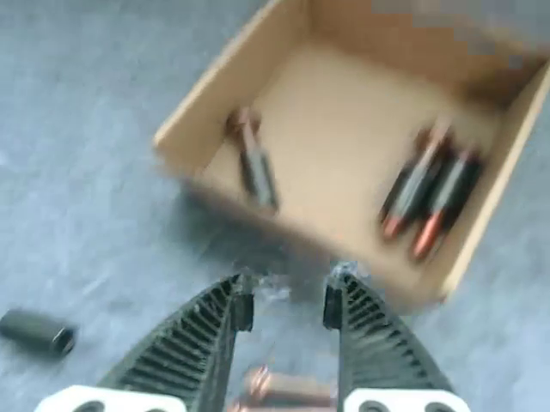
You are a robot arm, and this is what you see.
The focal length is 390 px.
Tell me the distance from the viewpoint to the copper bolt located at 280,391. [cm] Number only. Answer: 18.2
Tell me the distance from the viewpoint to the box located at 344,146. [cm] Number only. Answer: 23.4
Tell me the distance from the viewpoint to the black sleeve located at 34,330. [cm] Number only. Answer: 19.3
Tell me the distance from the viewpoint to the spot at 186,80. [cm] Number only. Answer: 26.6
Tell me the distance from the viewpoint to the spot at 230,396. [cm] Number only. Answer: 18.9
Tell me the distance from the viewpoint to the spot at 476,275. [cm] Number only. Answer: 20.0
